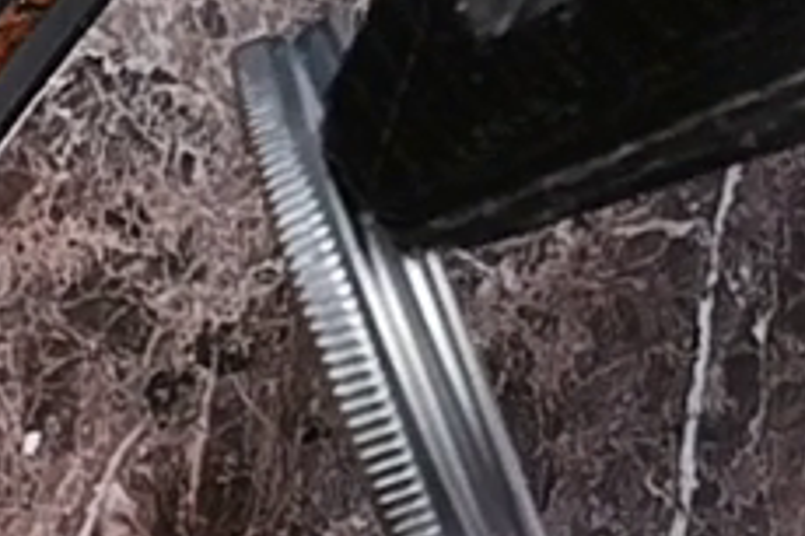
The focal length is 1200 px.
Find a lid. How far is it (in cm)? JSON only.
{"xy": [414, 418], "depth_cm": 9.2}
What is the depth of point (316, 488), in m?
0.268
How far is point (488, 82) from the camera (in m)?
0.089
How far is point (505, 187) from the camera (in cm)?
8.9
